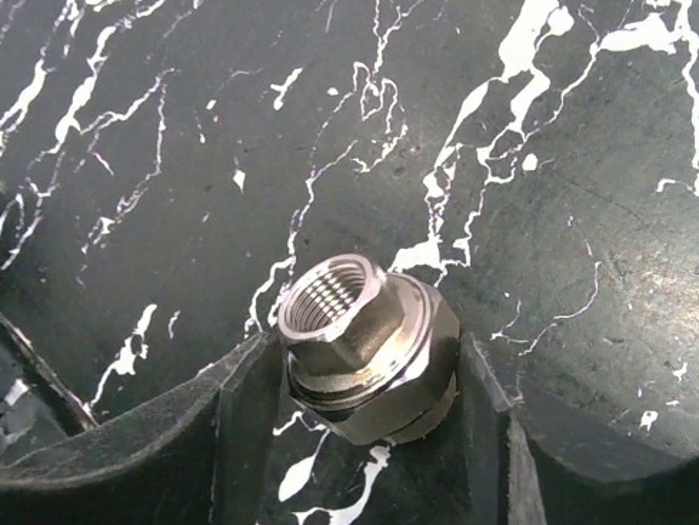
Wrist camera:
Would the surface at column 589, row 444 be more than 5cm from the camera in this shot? Yes
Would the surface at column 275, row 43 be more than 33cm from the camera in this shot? No
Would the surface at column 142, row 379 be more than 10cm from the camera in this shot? Yes
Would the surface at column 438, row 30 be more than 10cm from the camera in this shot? Yes
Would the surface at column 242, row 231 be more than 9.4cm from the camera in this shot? Yes
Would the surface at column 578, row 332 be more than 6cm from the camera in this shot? Yes
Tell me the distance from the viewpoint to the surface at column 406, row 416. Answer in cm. 14cm
